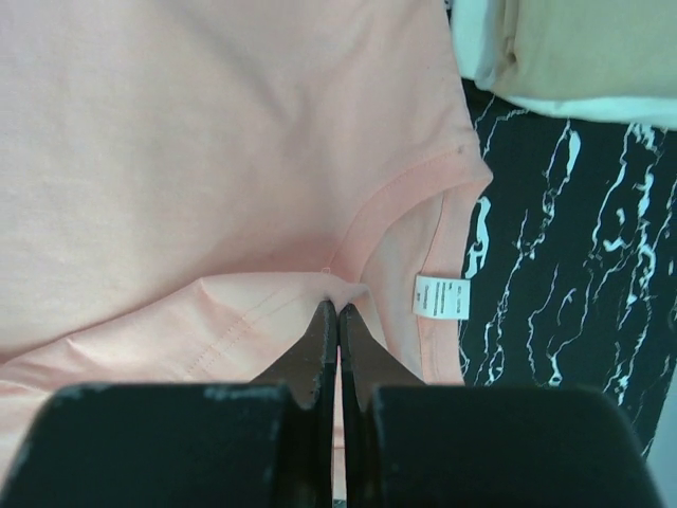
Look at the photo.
depth reading for pixel (x=331, y=59) ... 0.215 meters
the salmon shirt @ (x=190, y=138) distance from viewpoint ... 0.208 meters
camera proximity pixel (x=591, y=254) vs the tan shirt @ (x=592, y=42) ... the tan shirt @ (x=592, y=42)
pixel (x=458, y=123) z distance from camera ... 0.223 meters
pixel (x=630, y=362) distance from viewpoint ... 0.325 meters
depth at pixel (x=542, y=103) ... 0.226 meters
